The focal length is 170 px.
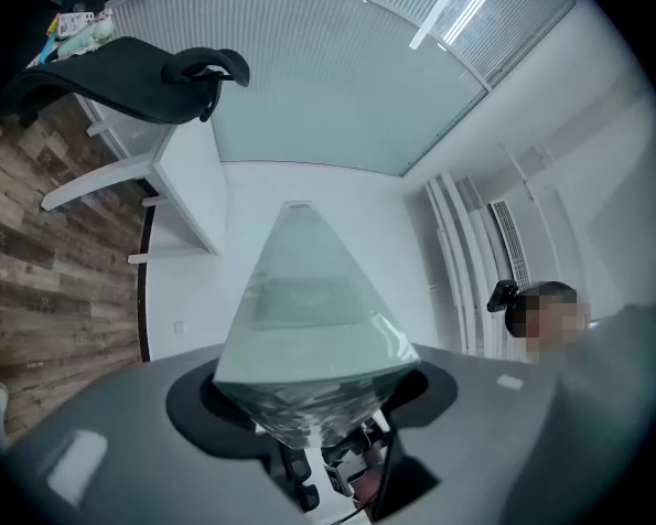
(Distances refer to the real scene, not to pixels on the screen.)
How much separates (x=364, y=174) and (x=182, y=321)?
187.0 centimetres

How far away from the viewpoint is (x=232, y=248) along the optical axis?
1.076 metres

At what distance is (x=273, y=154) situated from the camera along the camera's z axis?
3.322 feet

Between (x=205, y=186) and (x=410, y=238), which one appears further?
(x=410, y=238)

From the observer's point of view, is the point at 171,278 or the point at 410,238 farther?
the point at 410,238

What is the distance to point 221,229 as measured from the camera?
3.139 feet

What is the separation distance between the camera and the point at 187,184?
463 mm

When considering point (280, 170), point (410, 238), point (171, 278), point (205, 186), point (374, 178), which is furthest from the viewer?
point (410, 238)

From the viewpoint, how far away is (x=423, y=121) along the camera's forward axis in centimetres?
87.6

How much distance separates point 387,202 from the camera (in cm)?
173.5

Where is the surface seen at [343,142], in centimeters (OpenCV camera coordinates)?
(12.0, -85.7, 102.7)

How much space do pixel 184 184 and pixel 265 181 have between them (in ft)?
2.914

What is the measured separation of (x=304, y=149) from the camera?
1.027 m

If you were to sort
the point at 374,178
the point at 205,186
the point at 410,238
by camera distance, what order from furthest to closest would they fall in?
the point at 410,238 → the point at 374,178 → the point at 205,186

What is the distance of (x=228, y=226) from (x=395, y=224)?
1.587 metres

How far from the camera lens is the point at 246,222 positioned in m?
1.154

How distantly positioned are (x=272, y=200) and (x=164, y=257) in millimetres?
951

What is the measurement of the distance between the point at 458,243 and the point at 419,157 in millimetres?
891

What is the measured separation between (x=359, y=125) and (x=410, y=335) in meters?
1.797

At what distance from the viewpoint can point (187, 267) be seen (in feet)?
3.075

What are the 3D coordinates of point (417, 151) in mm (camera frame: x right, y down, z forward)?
(785, -951, 1180)

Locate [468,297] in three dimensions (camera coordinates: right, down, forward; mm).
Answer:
(1339, 337, 1318)

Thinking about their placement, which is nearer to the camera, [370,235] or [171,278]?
[171,278]
